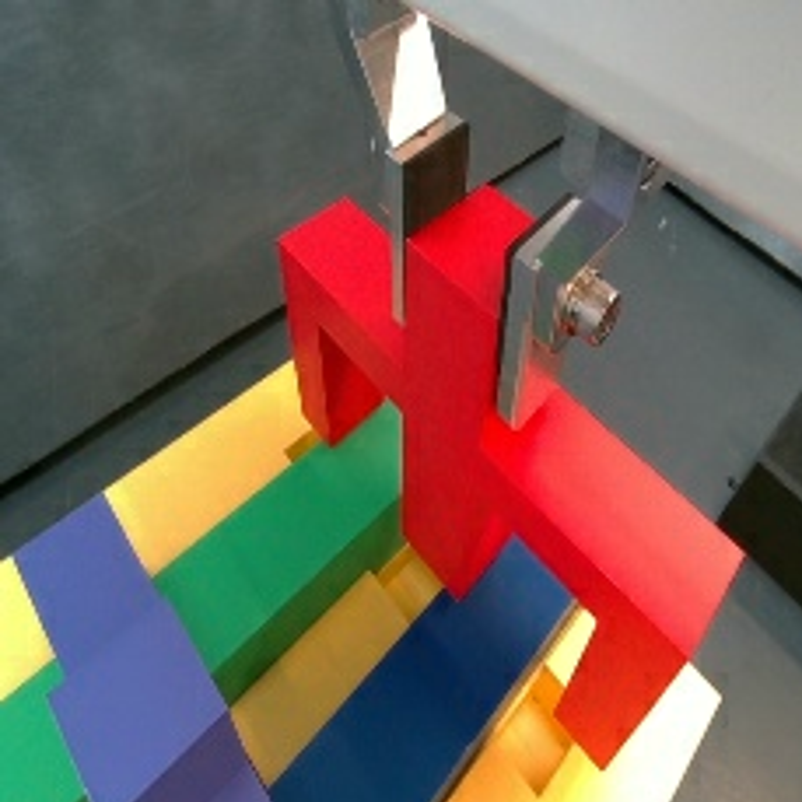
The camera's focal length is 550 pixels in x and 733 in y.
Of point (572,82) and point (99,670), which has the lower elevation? Point (99,670) is lower.
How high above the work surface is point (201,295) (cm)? It's 2.6 centimetres up.
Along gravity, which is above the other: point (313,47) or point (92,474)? Point (313,47) is higher.
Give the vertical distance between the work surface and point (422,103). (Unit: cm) It's 20.1 centimetres up.
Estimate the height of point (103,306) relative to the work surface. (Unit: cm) It's 3.8 centimetres up.
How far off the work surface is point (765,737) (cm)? It's 0.0 centimetres up.
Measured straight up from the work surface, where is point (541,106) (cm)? It's 2.8 centimetres up.
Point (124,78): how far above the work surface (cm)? Its height is 10.1 centimetres.
